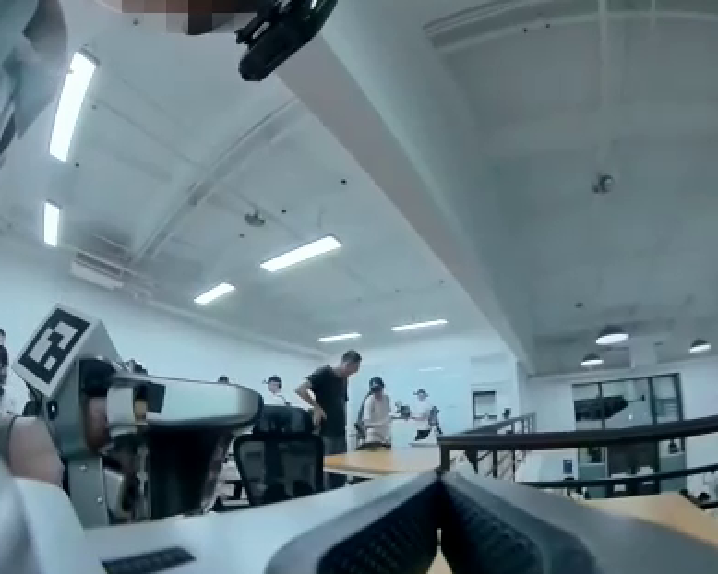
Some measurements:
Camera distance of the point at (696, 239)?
2.1 metres.
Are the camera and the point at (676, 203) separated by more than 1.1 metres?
Yes
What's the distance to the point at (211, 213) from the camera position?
That's 3.7 metres.
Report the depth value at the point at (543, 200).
I'd estimate 2.7 metres.
